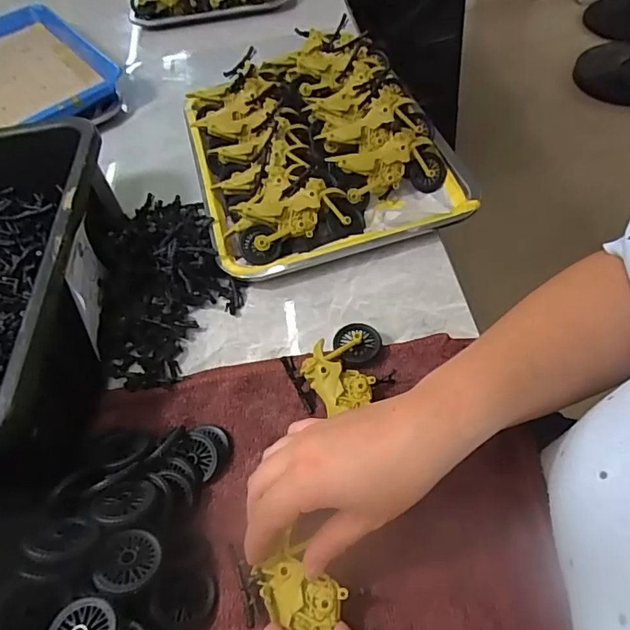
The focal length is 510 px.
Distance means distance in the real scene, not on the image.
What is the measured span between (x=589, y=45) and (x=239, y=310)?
244.9 centimetres

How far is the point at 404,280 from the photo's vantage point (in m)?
0.459

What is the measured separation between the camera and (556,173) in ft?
6.177

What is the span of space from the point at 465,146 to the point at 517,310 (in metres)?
1.755

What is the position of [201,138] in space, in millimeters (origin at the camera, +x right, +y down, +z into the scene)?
(-122, -194, 583)

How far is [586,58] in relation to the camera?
2.126m

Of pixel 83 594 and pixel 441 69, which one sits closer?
pixel 83 594

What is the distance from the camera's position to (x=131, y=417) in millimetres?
403

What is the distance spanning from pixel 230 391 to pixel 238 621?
6.31 inches

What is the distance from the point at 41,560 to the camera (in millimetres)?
279

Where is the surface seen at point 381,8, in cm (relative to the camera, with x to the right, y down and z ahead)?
(16.5, -73.0, 123.4)

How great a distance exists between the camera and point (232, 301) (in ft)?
1.550

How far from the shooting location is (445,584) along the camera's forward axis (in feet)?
0.963

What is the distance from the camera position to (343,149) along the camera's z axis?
20.80 inches

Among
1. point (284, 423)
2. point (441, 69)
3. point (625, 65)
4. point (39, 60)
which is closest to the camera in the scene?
point (284, 423)

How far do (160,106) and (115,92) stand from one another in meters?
0.056

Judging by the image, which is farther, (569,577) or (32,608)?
(32,608)

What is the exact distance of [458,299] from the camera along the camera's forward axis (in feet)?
1.423

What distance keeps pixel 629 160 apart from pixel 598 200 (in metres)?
0.201

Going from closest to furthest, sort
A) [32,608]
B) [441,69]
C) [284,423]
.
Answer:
[32,608], [284,423], [441,69]

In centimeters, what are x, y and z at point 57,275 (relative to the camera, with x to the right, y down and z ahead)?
(-18.4, -2.8, 38.9)

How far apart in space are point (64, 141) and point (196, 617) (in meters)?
0.452

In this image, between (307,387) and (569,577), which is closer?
(569,577)
